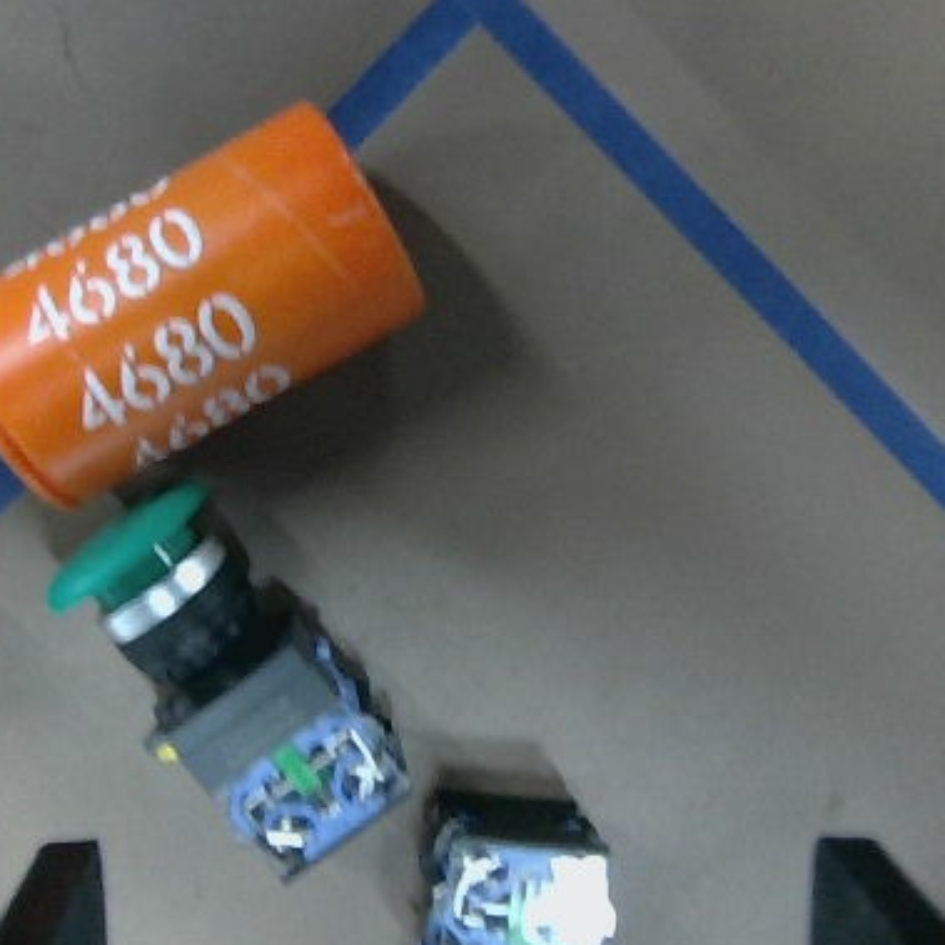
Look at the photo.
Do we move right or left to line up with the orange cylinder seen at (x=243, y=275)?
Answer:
left
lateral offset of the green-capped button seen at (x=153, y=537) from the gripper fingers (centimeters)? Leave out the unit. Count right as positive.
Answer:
-5.3
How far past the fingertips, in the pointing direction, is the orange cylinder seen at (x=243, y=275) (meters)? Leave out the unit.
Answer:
0.049
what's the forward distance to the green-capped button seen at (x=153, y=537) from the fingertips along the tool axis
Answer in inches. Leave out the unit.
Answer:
2.3
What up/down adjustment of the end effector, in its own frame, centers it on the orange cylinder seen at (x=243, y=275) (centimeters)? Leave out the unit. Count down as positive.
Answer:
-8.2
